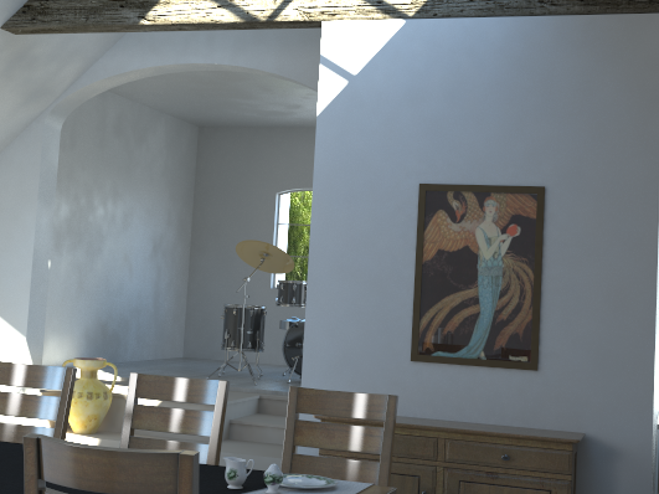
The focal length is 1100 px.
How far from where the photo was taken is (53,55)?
27.0 ft

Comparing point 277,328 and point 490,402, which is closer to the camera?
point 490,402

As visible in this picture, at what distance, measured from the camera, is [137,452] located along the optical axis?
8.65ft

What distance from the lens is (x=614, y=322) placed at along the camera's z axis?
617 centimetres

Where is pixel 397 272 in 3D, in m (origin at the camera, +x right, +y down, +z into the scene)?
(0.40, 0.15, 6.55)

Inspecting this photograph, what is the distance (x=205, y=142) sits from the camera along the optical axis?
14026 mm

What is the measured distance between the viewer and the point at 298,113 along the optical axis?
1258 cm

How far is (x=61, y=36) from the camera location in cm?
808

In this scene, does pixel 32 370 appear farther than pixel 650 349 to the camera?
No

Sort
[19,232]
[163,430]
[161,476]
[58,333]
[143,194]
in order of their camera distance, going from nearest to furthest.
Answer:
[161,476] < [163,430] < [19,232] < [58,333] < [143,194]

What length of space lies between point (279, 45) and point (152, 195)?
5064 millimetres

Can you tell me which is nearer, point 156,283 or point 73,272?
point 73,272

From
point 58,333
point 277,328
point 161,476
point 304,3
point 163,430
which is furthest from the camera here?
point 277,328

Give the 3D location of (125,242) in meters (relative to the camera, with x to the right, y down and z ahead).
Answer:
(-2.29, -0.05, 12.36)

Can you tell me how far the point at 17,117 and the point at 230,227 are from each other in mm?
5414

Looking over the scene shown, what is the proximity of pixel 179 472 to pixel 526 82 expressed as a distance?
432cm

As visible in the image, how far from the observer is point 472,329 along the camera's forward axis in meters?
6.40

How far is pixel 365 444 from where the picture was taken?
4521mm

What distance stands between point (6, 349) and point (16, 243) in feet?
2.76

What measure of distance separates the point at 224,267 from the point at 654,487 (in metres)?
7.56

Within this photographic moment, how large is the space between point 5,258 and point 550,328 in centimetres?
464

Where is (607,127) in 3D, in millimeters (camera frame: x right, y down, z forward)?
(1577, -681, 6237)

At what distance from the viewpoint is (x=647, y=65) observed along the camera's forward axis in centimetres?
619
